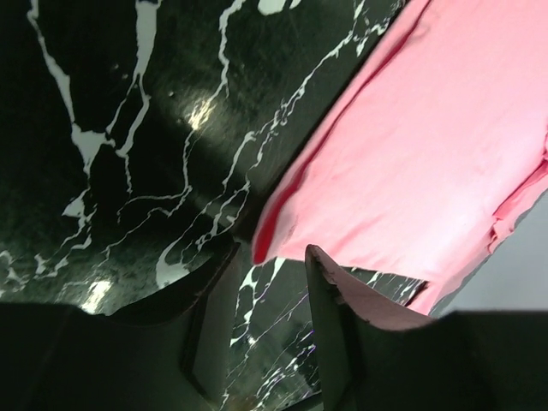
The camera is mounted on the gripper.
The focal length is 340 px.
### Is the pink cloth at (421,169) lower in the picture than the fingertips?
nope

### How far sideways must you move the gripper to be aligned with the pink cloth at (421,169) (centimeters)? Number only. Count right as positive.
9.8

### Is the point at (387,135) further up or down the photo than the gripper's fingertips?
up

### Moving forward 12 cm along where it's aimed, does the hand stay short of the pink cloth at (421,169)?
nope

